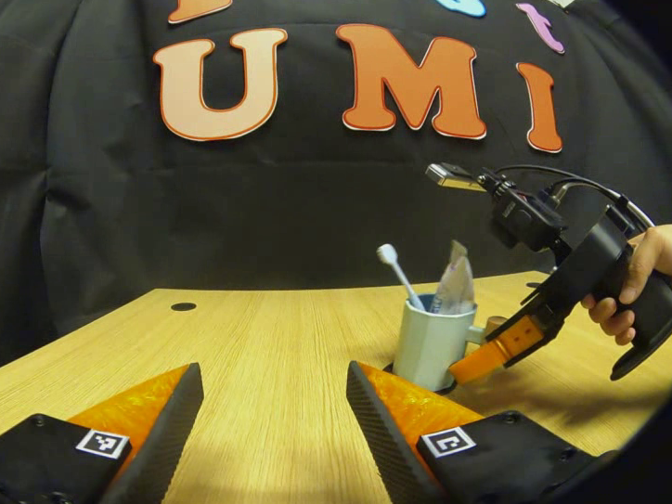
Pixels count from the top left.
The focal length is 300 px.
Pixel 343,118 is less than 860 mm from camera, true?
Yes.
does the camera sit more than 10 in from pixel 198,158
Yes.
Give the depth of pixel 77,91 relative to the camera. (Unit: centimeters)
38.8 cm.
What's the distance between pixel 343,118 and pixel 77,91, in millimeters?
636 mm.
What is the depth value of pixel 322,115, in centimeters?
57.3 cm.
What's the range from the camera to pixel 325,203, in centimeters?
63.9 cm.
